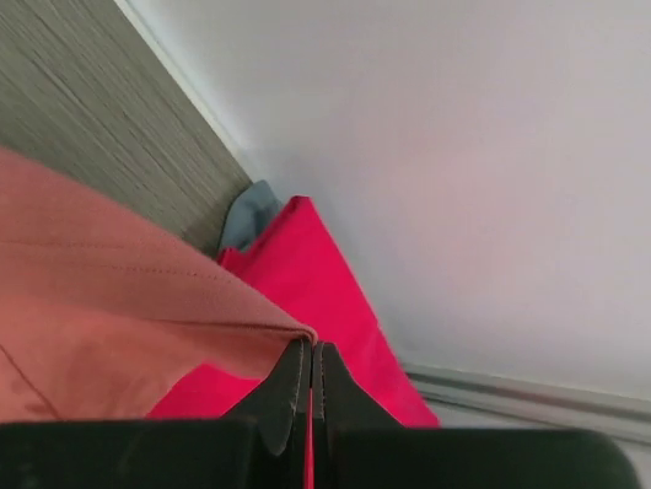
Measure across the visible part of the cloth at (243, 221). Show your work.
Actual span ~ 5.3 cm
Edges: (220, 249), (271, 189)
Span in pixels = sqrt((271 - 220)**2 + (249 - 189)**2) = 79 px
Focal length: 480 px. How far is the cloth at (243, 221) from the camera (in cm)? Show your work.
Depth = focal length * actual span / span in pixels = 480 * 5.3 / 79 = 32.2 cm
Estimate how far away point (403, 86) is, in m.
0.242
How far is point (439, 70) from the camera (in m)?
0.226
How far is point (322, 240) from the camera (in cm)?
29.0
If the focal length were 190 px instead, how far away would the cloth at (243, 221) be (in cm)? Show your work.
Depth = focal length * actual span / span in pixels = 190 * 5.3 / 79 = 12.7 cm
